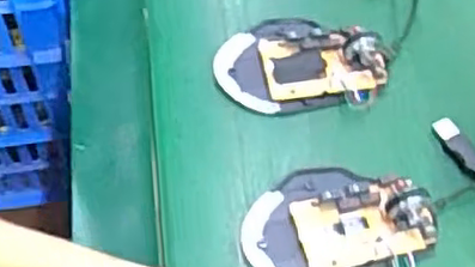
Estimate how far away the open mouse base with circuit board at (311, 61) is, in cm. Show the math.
Endpoints: (212, 66), (388, 66)
Actual size ≈ 11.6 cm
Size in pixels = 388 − 212 = 176 px
Focal length ≈ 770 px
Distance from the camera = focal length × actual size / size in pixels = 770 × 11.6 / 176 = 50.8 cm
